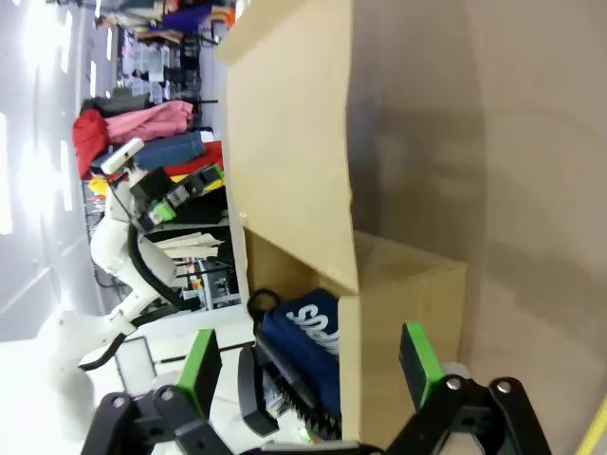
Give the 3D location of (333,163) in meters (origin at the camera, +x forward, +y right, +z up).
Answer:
(0.177, 0.016, 0.037)

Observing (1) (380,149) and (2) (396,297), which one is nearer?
(2) (396,297)

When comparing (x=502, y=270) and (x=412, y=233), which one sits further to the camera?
(x=412, y=233)

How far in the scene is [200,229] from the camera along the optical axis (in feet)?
6.132

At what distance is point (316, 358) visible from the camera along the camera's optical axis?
11.01 inches

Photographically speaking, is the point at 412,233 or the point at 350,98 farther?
the point at 350,98

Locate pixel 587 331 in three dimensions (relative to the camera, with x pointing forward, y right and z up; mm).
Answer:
(126, 144, -49)

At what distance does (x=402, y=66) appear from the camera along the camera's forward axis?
22.5cm

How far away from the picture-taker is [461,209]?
20.2cm

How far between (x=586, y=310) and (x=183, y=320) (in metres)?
2.029

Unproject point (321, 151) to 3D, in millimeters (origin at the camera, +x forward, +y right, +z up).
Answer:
(187, 10, 46)

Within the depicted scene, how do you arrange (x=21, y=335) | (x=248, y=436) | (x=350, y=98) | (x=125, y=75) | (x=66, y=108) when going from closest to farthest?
(x=350, y=98) < (x=248, y=436) < (x=21, y=335) < (x=66, y=108) < (x=125, y=75)

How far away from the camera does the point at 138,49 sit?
15.993ft

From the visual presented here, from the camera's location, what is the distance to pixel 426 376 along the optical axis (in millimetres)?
98

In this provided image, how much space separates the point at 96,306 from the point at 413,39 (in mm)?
6160

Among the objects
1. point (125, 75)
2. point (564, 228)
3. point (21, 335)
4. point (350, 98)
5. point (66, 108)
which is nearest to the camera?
point (564, 228)

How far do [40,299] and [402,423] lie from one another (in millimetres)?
4018

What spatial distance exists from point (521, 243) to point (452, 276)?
50 mm

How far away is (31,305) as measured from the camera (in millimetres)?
2652

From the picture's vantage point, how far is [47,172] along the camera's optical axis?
358.2 cm

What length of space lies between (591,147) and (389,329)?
14.6cm

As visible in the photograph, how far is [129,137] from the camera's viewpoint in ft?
5.431

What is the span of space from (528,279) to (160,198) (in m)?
0.488
